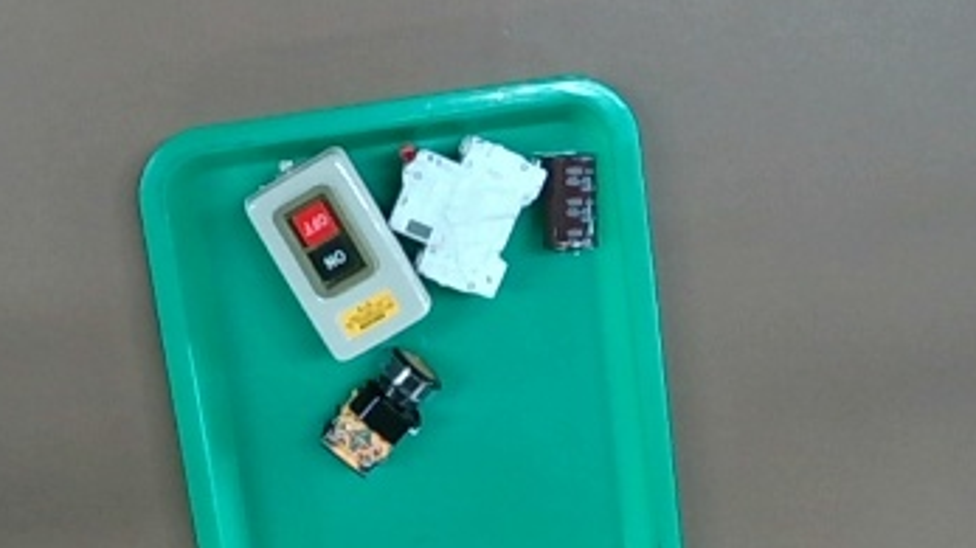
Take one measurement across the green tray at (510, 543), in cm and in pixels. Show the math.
True span ≈ 26.7 cm
Edges: (177, 430), (662, 362)
Span in the image = √((662 - 177)² + (430 - 362)²) = 490 px
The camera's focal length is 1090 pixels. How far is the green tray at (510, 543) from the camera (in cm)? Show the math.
Distance from the camera = focal length · true span / span in the image = 1090 · 26.7 / 490 = 59.4 cm
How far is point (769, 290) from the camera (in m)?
0.61
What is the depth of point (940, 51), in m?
0.59
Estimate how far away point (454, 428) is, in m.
0.62
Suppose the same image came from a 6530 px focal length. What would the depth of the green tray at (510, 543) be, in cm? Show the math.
Distance from the camera = focal length · true span / span in the image = 6530 · 26.7 / 490 = 355.8 cm
